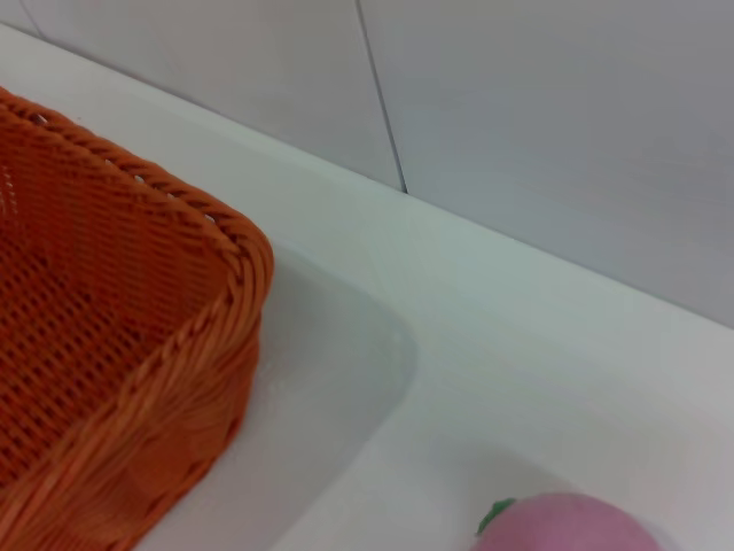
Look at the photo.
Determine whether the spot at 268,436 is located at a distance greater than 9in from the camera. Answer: yes
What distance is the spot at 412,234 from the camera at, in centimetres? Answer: Depth: 35cm.
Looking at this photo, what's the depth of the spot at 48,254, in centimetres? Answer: 39cm or so.
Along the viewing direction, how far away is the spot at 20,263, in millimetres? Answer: The camera is 397mm from the spot at 20,263.
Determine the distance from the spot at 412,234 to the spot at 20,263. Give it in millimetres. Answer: Just about 224mm.
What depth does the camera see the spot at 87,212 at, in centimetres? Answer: That's 33cm.
